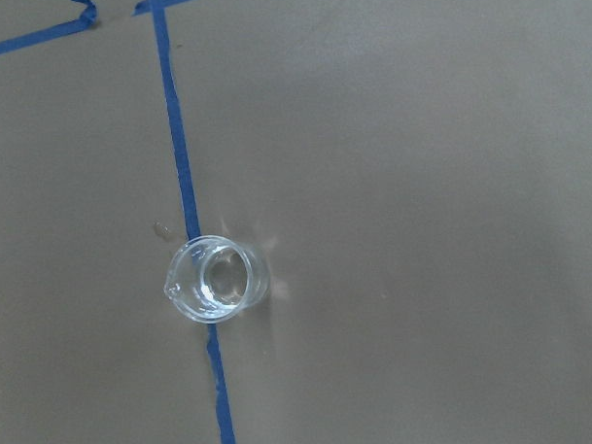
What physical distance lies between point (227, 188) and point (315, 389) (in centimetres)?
15.1

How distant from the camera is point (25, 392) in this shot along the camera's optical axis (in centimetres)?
33.3

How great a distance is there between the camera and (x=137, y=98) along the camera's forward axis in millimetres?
338

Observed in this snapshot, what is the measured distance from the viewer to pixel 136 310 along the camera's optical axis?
0.33m

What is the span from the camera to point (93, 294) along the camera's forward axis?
0.33m

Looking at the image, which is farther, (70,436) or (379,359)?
(70,436)

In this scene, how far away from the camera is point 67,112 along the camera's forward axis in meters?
0.35

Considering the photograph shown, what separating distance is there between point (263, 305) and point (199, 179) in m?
0.10

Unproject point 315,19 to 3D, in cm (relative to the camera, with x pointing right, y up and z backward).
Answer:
(1.4, 14.5, -32.2)

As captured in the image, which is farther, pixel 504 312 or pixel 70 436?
pixel 70 436

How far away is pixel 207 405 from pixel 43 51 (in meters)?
0.30

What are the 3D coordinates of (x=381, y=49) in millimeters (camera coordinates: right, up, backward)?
(60, 121, -314)

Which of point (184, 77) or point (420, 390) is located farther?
point (184, 77)

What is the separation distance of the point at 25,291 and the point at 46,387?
0.07m

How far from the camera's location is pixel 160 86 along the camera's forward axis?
0.34m

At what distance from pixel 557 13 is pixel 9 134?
40.8cm

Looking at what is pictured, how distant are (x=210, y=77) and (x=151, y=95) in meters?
0.05

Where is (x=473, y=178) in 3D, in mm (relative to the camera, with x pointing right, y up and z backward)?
(119, 29, -298)

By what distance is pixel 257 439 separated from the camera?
0.31 meters

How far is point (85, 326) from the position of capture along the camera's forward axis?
331 millimetres

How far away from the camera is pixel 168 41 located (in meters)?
0.34
